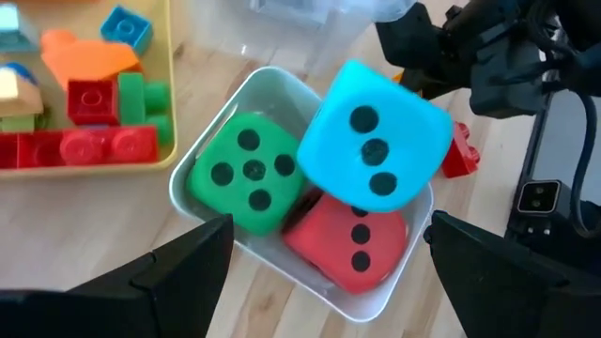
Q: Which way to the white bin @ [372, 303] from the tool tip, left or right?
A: Confirmed: right.
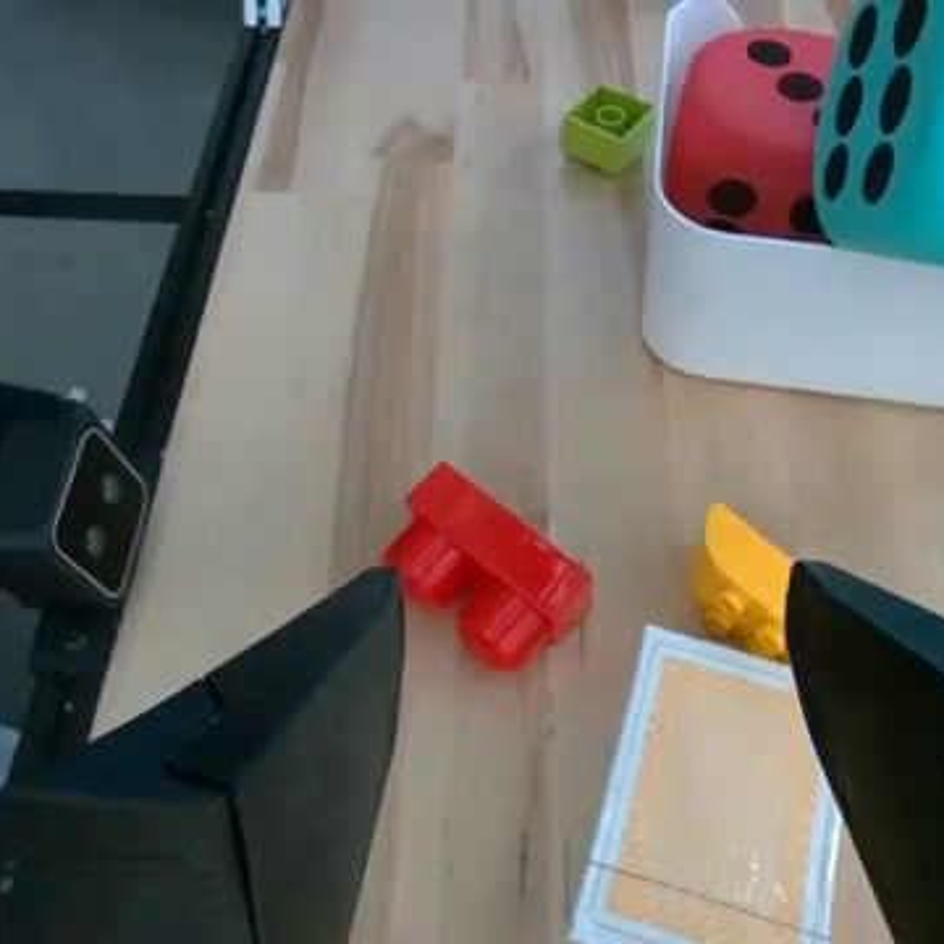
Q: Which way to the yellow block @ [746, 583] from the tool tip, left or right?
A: Confirmed: right.
